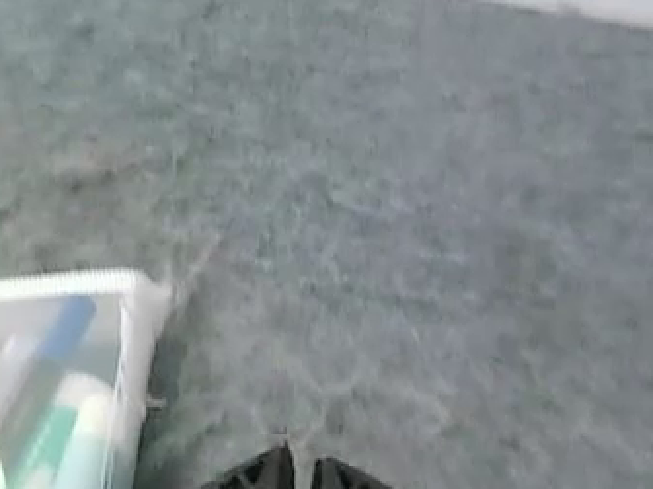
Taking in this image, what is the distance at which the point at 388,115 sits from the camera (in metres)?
0.38

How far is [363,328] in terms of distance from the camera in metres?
0.29

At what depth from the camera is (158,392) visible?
0.28 m

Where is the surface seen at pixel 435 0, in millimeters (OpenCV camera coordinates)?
(54, -120, 441)

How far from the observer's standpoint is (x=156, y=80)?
15.56 inches

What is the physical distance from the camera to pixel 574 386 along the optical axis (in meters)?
0.28

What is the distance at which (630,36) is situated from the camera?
42.4 centimetres

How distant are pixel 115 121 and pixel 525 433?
0.704ft

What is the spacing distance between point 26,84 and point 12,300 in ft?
0.45

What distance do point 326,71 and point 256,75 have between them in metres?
0.03

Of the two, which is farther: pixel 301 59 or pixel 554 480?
pixel 301 59

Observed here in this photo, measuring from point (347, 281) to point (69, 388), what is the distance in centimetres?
9.8

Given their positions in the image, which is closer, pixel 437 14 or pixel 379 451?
pixel 379 451

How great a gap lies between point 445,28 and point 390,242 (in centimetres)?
15.1

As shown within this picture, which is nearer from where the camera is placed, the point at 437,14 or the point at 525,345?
the point at 525,345

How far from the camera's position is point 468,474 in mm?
253

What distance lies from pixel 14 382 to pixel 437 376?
132mm

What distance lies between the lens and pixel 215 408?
0.27 metres

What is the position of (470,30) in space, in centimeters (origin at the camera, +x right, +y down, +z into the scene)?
(6.9, -10.2, 42.5)

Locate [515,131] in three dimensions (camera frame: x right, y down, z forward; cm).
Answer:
(7.9, -4.7, 36.9)

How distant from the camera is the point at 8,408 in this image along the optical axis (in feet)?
0.89
